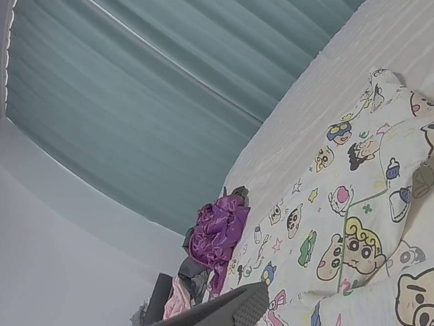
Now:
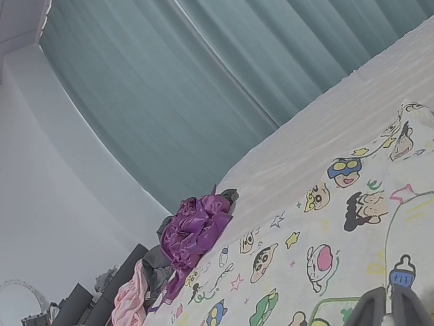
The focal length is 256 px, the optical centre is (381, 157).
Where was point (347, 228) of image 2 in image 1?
[352, 168]
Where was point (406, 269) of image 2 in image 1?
[394, 166]
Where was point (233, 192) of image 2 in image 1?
[242, 189]
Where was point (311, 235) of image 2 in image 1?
[327, 185]
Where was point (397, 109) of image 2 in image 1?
[367, 77]
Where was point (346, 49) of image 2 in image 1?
[307, 34]
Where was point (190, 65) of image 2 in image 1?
[161, 89]
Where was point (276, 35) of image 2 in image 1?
[236, 38]
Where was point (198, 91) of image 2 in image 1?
[175, 111]
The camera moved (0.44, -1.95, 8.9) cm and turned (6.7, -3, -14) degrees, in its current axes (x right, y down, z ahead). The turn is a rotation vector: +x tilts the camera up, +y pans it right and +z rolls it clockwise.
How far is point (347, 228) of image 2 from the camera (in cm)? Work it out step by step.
Match in image 1: (352, 168)
Lens distortion: small
Corrected for the turn = (352, 168) rotated by (-6.7, 3, 14) degrees = (360, 192)
Shift in y = 192 - 228 = -36 px
Pixels from centre = 192 - 157 = 35 px
Depth = (focal length × move down - pixels from centre × move ahead) / shift = (256 × (-1.95) - 35 × 8.9) / (-36) = (-499.2 - 311.5) / (-36) = -810.7 / (-36) = 22.5 cm
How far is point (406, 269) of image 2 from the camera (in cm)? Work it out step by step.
Match in image 1: (394, 166)
Lens distortion: too large to triangulate
Estimated depth ≈ 11.7 cm
